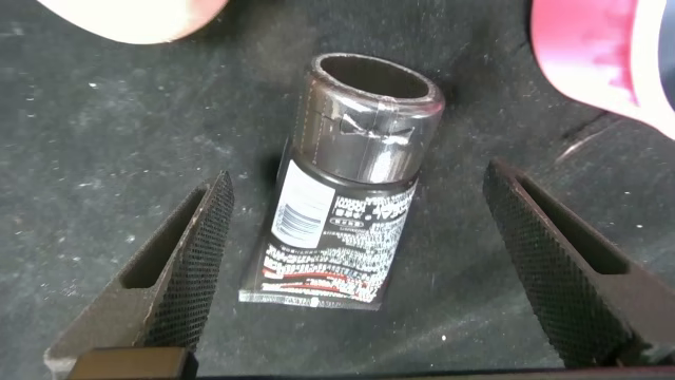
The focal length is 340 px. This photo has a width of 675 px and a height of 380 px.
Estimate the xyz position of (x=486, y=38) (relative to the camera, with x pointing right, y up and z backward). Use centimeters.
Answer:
(6.1, 5.9, -13.3)

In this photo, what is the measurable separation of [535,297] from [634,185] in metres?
0.122

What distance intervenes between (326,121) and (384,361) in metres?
0.168

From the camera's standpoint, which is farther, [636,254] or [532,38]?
[636,254]

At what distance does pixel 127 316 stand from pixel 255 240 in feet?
0.313

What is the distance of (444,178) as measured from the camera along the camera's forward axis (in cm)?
15.8

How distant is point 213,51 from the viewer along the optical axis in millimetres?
128

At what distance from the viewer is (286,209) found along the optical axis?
0.404ft

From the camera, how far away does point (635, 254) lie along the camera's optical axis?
185 millimetres

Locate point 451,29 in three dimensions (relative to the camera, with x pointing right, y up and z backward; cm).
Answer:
(4.7, 6.1, -13.0)

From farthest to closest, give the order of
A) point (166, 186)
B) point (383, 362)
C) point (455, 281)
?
point (383, 362), point (455, 281), point (166, 186)

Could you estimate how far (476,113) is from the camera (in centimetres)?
14.6

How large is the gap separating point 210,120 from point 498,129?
123 millimetres

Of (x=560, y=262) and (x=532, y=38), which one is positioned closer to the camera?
(x=560, y=262)

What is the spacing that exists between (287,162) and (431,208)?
80mm

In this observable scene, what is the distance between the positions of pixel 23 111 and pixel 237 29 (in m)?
0.092

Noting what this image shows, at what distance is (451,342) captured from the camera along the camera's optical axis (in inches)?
8.01

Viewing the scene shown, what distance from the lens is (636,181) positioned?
0.165m

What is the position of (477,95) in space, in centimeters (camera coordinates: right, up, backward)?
(6.1, 3.9, -14.2)

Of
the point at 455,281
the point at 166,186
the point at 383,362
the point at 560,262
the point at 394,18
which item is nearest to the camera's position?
the point at 560,262

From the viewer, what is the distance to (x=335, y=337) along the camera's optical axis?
195 mm

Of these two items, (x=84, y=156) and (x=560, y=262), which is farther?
(x=84, y=156)

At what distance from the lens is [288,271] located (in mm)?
151
